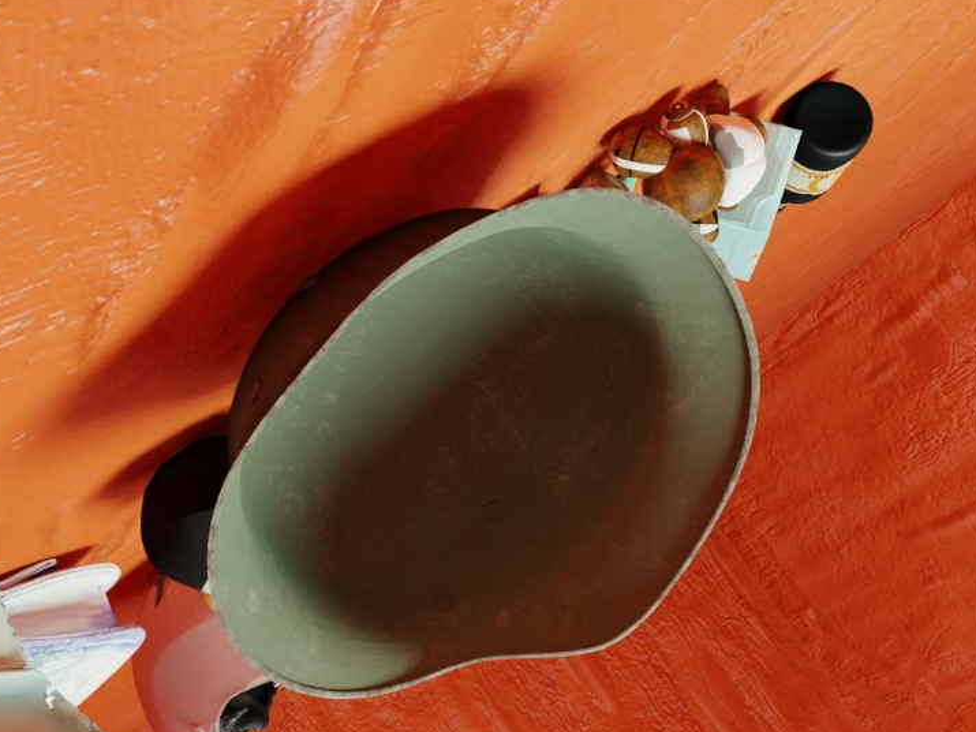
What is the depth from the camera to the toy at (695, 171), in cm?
72.5
